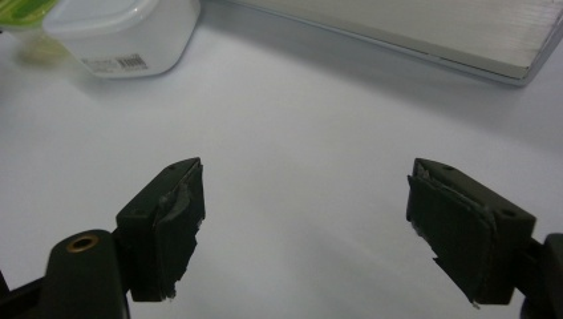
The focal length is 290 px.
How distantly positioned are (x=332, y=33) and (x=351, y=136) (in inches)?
4.34

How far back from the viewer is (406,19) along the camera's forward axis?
22.5cm

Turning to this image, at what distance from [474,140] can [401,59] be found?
0.278 feet

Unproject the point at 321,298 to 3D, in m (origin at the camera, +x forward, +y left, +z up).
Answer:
(0.155, -0.022, -0.075)

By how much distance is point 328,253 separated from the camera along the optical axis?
0.166 m

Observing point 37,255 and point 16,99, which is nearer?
point 37,255

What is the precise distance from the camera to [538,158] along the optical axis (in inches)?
6.53

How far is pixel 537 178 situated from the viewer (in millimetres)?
161

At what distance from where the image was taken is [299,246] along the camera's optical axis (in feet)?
0.562

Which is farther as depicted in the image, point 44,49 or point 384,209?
point 44,49

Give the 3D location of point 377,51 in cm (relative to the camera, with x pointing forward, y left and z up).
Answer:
(23.4, -7.9, 8.8)

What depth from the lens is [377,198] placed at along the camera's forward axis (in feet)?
0.576

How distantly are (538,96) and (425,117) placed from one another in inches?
2.71

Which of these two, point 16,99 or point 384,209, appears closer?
point 384,209

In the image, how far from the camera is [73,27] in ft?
0.773

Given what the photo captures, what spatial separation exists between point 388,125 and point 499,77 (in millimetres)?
79

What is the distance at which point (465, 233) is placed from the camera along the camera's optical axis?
7.2cm
